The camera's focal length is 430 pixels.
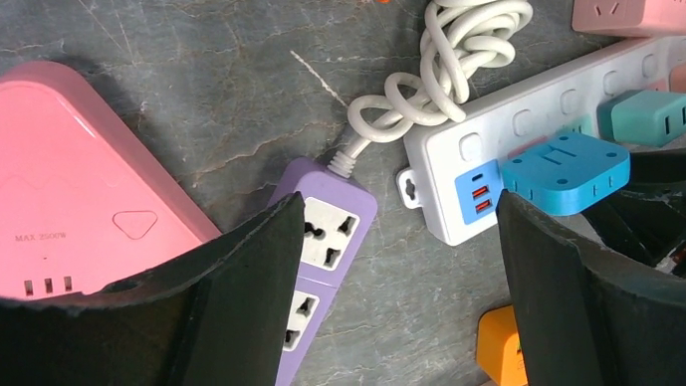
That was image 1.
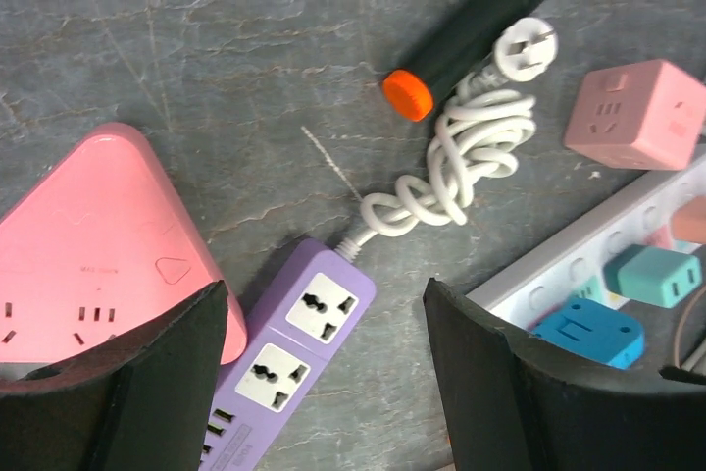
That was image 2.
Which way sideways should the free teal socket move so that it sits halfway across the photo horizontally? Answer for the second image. left
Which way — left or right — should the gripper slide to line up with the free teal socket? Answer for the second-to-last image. right
